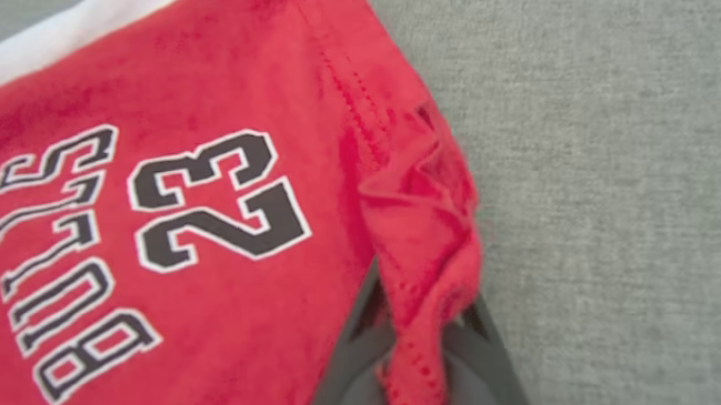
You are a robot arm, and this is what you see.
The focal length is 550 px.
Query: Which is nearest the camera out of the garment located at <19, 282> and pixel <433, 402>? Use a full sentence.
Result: Weighing the garment located at <19, 282> against pixel <433, 402> for camera distance, the nearer is pixel <433, 402>.
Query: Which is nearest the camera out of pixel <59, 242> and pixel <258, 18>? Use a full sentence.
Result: Weighing pixel <59, 242> against pixel <258, 18> for camera distance, the nearer is pixel <59, 242>.
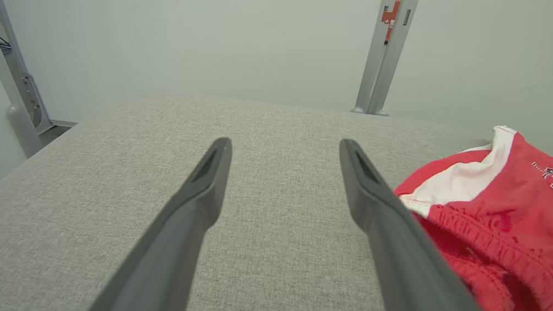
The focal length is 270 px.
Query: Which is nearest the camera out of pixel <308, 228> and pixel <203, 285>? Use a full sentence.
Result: Weighing pixel <308, 228> against pixel <203, 285> for camera distance, the nearer is pixel <203, 285>.
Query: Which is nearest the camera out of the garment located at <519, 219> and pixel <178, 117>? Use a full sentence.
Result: Weighing the garment located at <519, 219> against pixel <178, 117> for camera distance, the nearer is the garment located at <519, 219>.
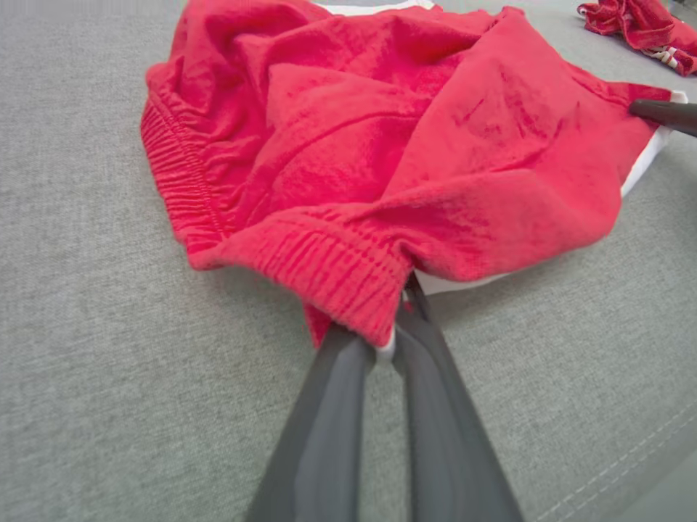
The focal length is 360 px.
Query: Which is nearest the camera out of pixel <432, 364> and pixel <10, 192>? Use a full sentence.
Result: Weighing pixel <432, 364> against pixel <10, 192> for camera distance, the nearer is pixel <432, 364>.
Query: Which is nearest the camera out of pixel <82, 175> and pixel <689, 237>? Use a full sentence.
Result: Weighing pixel <82, 175> against pixel <689, 237> for camera distance, the nearer is pixel <82, 175>.
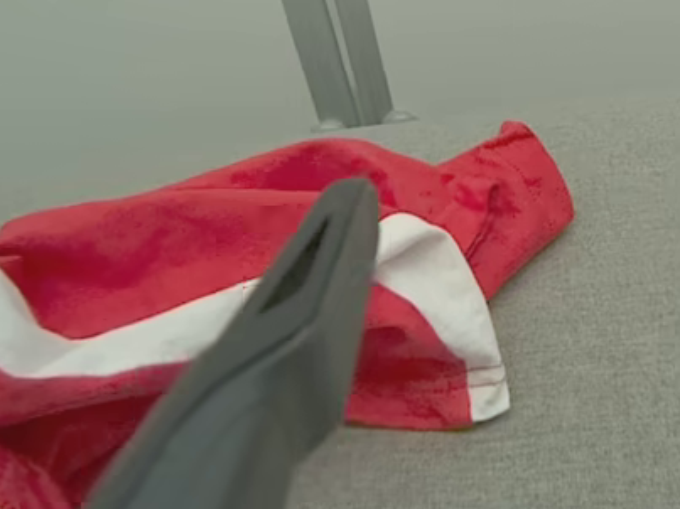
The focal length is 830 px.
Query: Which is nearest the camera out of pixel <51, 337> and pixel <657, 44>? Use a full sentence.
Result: Weighing pixel <51, 337> against pixel <657, 44> for camera distance, the nearer is pixel <51, 337>.
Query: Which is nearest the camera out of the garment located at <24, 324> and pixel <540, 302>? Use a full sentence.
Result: Weighing the garment located at <24, 324> against pixel <540, 302> for camera distance, the nearer is the garment located at <24, 324>.
